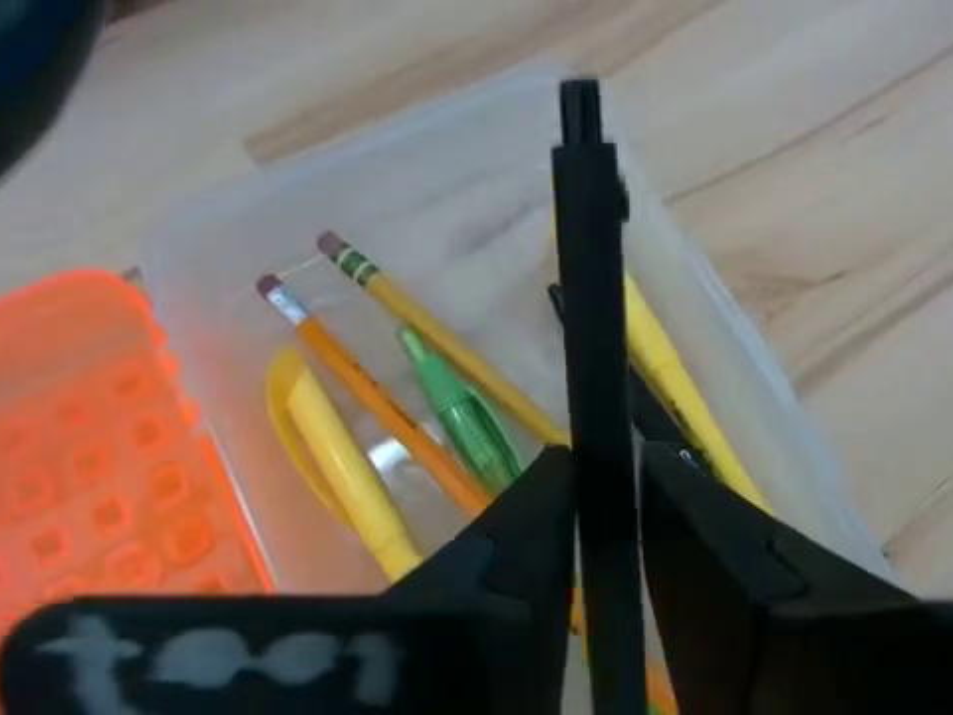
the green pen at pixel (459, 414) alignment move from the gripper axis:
Left 1.5 inches, down 0.8 inches.
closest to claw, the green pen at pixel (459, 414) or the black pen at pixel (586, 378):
The black pen.
